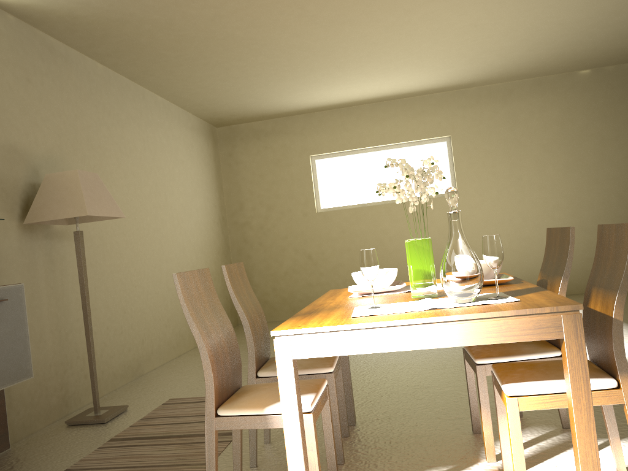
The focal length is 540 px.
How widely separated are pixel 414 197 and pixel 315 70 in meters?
4.11

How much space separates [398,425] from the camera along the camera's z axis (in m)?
3.07

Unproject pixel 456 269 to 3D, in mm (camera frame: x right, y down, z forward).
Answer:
(508, 121, 1939)

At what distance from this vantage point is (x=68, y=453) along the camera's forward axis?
10.6 ft

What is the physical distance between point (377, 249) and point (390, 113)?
6.44ft

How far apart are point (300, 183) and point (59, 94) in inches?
159

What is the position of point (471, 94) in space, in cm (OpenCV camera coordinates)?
(220, -197, 757)

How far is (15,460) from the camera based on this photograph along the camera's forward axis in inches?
127

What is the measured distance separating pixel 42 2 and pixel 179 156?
2.97 metres

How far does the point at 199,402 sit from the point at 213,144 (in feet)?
15.6

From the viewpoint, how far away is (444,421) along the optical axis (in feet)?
10.00

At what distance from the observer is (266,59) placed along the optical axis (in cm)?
554

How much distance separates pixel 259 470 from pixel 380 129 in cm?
591

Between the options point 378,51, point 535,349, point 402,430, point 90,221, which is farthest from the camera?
point 378,51

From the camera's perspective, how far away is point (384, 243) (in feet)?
25.5

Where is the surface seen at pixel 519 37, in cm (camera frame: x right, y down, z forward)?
(217, -209, 574)

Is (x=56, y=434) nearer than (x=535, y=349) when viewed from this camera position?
No

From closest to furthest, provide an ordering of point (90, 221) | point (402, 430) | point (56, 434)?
point (402, 430) < point (56, 434) < point (90, 221)

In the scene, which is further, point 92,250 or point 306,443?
point 92,250

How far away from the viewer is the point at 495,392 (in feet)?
7.58

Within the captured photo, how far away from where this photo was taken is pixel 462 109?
759 cm

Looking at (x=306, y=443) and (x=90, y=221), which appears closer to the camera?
(x=306, y=443)

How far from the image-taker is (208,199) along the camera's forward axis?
7.52 meters
